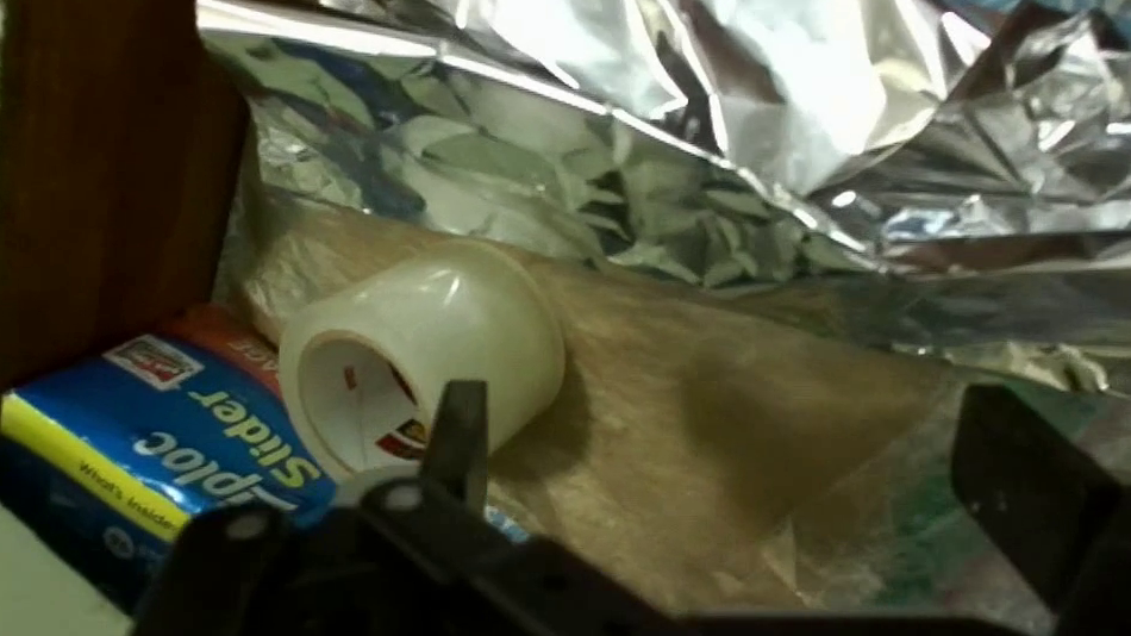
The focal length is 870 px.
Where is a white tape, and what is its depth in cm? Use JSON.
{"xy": [447, 318], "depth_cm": 21.3}
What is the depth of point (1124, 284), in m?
0.151
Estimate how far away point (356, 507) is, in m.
0.114
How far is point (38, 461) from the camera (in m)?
0.243
